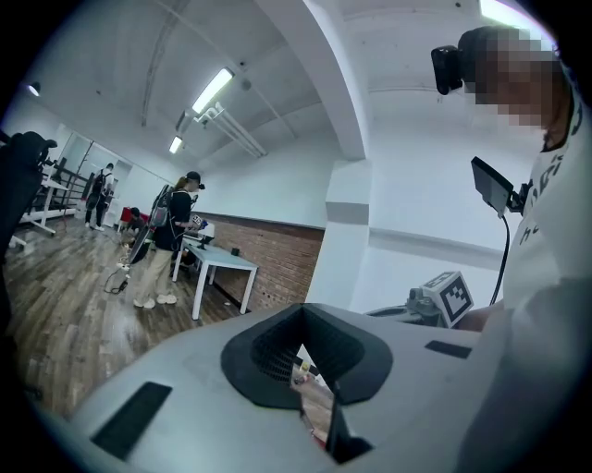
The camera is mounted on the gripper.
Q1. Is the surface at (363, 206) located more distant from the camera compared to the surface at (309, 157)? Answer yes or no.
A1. no

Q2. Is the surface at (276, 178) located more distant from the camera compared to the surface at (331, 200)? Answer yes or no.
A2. yes

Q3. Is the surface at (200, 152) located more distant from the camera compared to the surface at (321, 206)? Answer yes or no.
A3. yes

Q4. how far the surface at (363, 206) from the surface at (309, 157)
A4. 1.30 m

